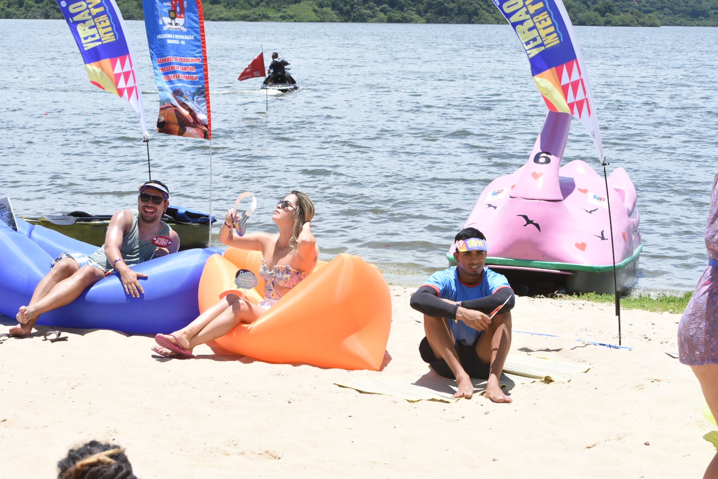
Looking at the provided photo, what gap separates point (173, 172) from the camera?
2662 cm

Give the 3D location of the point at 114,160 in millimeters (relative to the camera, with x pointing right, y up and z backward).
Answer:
(-4465, 1443, -28281)

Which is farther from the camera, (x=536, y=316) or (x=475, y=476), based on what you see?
(x=536, y=316)

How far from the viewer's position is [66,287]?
1037 cm

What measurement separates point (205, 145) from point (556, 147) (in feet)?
56.1

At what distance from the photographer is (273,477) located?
6.63 metres

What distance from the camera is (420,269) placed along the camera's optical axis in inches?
671

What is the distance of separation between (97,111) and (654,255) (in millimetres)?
25242

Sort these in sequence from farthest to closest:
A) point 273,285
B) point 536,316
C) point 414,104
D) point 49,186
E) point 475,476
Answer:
point 414,104, point 49,186, point 536,316, point 273,285, point 475,476

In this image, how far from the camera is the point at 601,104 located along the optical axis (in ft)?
139

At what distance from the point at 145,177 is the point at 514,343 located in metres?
15.5

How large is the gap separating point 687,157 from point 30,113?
18.5 meters

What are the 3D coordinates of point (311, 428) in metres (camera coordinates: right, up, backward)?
(-0.23, -0.92, -7.58)

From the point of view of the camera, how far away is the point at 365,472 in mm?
6734

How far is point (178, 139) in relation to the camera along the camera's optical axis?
110ft

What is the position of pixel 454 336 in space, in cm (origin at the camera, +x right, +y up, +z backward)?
(56, -57, -913)

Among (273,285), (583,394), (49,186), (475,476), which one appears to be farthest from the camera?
(49,186)

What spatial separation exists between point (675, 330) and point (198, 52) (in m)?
4.04

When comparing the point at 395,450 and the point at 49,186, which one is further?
the point at 49,186

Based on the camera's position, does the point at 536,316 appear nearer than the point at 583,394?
No

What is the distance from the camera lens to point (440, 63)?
71.1 meters

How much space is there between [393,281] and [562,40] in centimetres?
572

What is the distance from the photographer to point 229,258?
37.0ft
